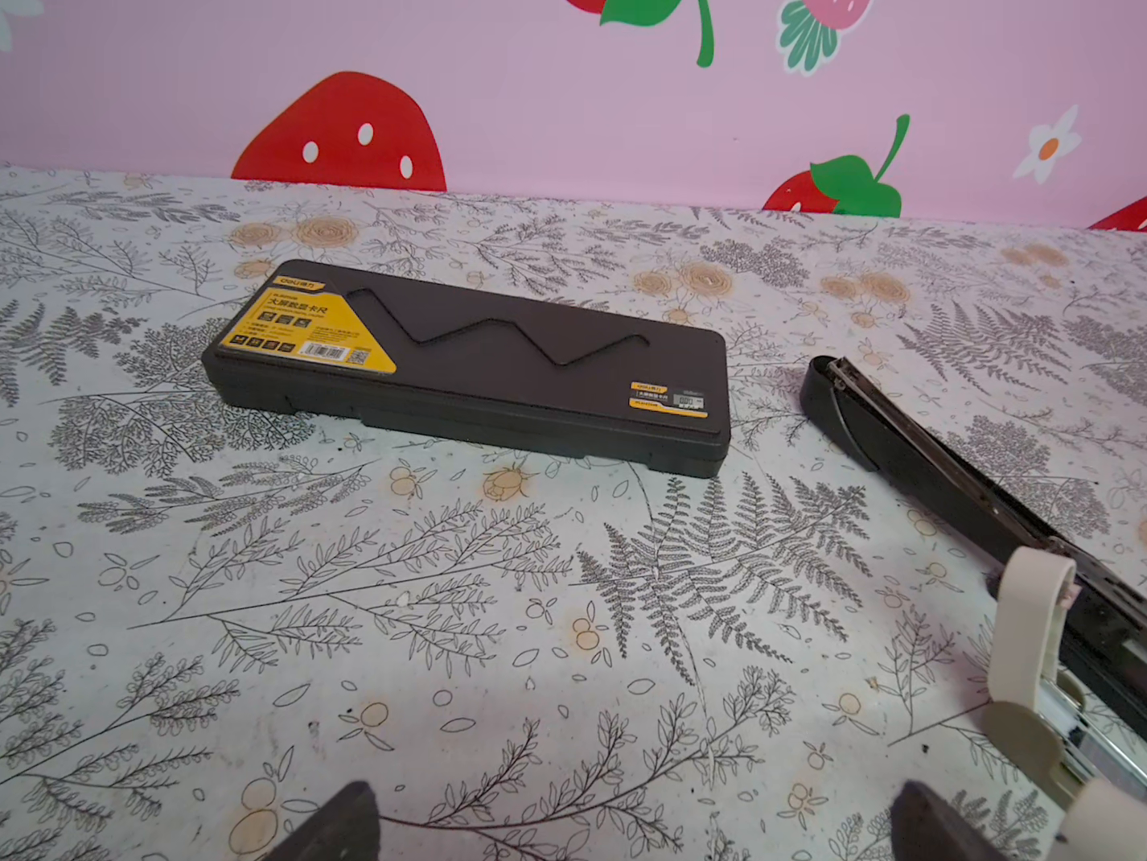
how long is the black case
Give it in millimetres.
243 mm
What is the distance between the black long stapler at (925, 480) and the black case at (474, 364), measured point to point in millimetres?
231 mm
